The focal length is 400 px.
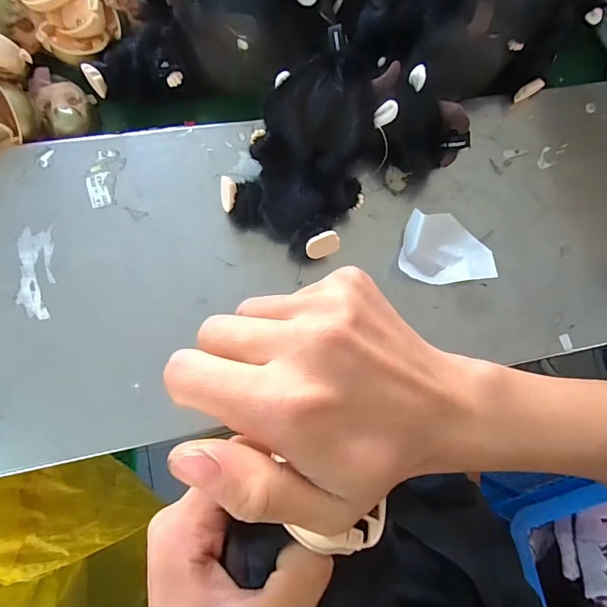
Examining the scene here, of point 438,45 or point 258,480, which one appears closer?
point 258,480

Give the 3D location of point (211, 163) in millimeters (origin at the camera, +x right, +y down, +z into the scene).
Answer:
(-74, -113, 325)

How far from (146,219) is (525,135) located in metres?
0.34

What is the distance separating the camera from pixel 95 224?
12.12 inches

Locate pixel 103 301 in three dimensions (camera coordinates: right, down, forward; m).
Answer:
(-0.149, -0.001, 0.301)

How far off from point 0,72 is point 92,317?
202mm

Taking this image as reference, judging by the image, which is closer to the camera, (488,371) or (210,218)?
(488,371)

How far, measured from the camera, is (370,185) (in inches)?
13.41

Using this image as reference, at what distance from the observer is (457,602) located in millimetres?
337

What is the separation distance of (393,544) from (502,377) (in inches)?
9.93

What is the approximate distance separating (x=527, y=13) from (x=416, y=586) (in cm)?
47.3

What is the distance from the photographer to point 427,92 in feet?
1.00

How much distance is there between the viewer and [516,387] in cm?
18.8

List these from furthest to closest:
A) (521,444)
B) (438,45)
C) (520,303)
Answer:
(520,303)
(438,45)
(521,444)

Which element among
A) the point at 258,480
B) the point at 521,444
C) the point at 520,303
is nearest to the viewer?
the point at 258,480

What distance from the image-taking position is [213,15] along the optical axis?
30.8 cm

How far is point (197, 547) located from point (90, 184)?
269 millimetres

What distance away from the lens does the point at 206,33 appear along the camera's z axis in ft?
1.04

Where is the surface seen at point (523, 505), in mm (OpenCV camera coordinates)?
(283, 260, 520)

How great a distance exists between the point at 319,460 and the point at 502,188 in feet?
1.05

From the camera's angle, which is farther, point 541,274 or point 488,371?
point 541,274

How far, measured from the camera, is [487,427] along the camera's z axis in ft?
0.58

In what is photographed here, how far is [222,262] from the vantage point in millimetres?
316
